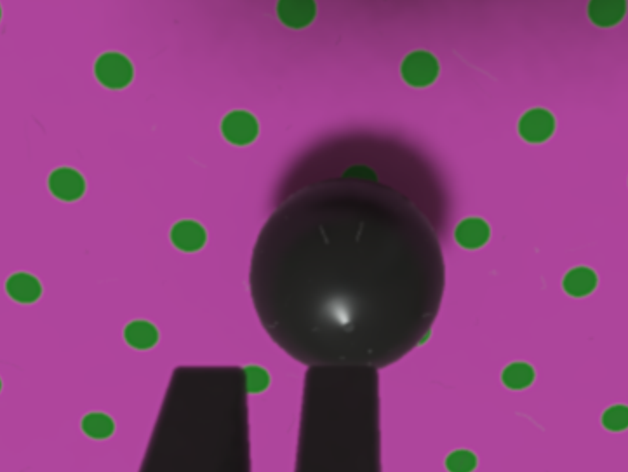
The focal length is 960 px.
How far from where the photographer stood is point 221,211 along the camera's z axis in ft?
0.749

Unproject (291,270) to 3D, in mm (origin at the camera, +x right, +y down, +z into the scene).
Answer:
(-4, 7, 193)

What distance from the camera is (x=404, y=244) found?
0.193 meters

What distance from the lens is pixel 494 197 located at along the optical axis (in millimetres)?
225

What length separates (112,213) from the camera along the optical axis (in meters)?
0.229

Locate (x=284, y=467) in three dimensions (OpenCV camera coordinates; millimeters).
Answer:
(-8, 62, 261)

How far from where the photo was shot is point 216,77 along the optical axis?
214mm

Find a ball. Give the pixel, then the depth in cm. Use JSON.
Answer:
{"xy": [347, 274], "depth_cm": 18.9}

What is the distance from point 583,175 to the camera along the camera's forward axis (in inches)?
8.74

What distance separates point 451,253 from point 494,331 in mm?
25

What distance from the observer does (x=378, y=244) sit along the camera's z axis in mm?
191

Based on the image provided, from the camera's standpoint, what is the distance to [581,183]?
0.223m
